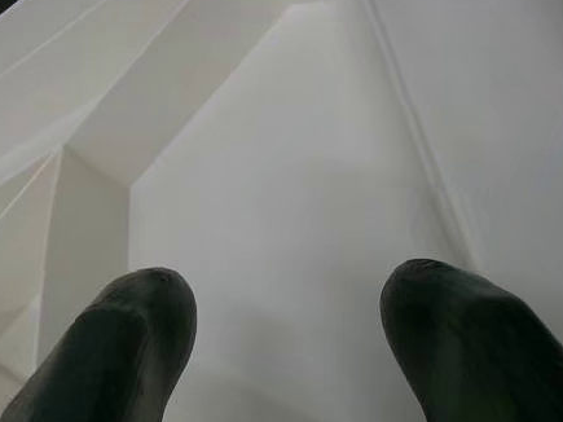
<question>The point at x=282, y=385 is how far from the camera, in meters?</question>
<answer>0.133 meters</answer>
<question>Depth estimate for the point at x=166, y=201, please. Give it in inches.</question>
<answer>7.9 inches</answer>
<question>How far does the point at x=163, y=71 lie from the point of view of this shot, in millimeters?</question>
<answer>204 millimeters</answer>
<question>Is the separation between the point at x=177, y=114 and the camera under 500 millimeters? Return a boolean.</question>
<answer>true</answer>
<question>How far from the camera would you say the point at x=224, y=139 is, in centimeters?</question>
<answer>20.2 centimeters</answer>
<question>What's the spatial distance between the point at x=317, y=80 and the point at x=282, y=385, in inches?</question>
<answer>4.3 inches</answer>
